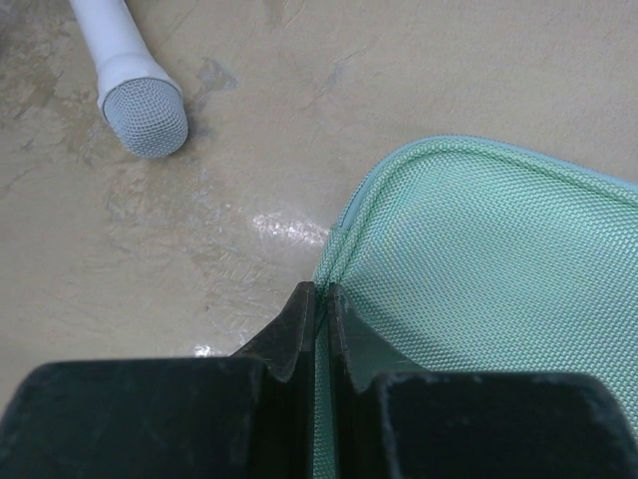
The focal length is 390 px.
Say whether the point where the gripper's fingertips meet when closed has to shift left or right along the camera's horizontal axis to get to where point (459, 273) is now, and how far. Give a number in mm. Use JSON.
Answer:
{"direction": "right", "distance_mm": 64}

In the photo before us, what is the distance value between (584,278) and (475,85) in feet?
0.408

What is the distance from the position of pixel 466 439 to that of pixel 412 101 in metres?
0.233

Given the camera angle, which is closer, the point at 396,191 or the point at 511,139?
the point at 396,191

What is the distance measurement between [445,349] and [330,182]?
11.9cm

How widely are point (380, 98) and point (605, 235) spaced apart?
0.142 metres

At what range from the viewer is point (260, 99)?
25.5cm

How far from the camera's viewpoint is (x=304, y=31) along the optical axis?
25.4 centimetres

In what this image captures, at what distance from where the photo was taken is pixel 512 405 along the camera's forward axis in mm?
32

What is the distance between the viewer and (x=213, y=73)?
264 mm

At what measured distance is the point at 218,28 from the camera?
0.267 meters

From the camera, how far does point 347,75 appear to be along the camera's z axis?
24.5cm

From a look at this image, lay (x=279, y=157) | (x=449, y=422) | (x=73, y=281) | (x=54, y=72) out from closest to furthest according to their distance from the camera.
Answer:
(x=449, y=422)
(x=279, y=157)
(x=73, y=281)
(x=54, y=72)

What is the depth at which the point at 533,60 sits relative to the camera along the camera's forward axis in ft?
0.734

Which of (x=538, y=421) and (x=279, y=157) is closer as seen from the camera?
(x=538, y=421)

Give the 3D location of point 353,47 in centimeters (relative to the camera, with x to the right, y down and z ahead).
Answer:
(1.7, -12.5, 24.6)

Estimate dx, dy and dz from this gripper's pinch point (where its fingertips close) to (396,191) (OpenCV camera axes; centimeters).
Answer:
(3.5, -4.4, 4.1)

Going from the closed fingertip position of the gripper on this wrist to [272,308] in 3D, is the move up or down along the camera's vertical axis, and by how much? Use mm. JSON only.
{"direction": "down", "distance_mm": 20}

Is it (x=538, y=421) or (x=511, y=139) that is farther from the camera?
(x=511, y=139)

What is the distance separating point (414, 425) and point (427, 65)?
0.804ft

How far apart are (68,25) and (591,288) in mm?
386

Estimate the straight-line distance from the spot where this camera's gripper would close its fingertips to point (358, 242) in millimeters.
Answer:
43

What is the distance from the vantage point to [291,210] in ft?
0.798

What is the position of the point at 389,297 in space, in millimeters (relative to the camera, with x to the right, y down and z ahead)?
(29, 24, 181)

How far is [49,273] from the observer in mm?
273

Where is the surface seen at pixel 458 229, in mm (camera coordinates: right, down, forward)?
(63, -8, 189)

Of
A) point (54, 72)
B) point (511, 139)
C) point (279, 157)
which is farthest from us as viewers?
point (54, 72)
